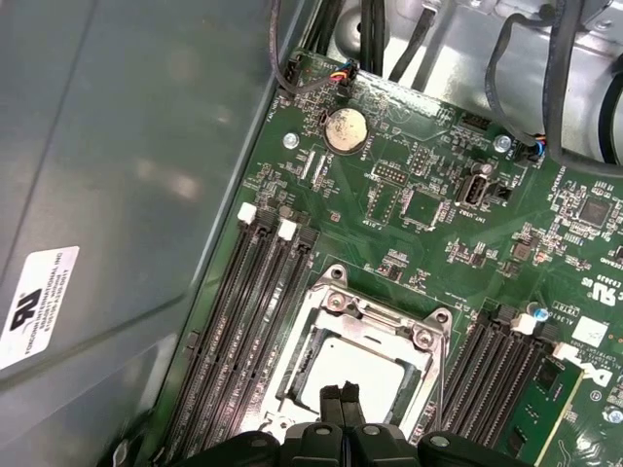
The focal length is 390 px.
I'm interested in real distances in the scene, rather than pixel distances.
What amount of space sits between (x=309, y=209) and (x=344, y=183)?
0.02m

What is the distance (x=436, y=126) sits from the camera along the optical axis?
183 millimetres

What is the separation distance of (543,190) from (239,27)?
5.94 inches

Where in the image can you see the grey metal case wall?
[147,146]

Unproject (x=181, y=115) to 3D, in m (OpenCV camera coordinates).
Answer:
(-0.040, -0.039, 0.120)

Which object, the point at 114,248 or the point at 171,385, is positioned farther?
the point at 171,385

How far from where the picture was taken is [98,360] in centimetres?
13.1

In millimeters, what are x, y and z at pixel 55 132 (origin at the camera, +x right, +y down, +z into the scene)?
(-51, -21, 76)

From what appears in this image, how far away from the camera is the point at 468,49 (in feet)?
0.63

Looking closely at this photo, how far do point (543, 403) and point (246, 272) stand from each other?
0.15 meters

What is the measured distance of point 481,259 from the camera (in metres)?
0.18

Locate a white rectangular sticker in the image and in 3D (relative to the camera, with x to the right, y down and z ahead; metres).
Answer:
(38, 306), at (-0.065, 0.016, 0.092)

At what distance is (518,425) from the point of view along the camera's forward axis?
0.17 m

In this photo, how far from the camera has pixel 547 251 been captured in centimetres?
18.1

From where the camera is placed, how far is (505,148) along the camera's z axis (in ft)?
0.59

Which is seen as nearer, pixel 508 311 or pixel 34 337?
pixel 34 337

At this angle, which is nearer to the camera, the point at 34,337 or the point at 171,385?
the point at 34,337

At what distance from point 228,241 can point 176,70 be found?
0.331 ft

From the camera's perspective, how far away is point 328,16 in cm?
19.9
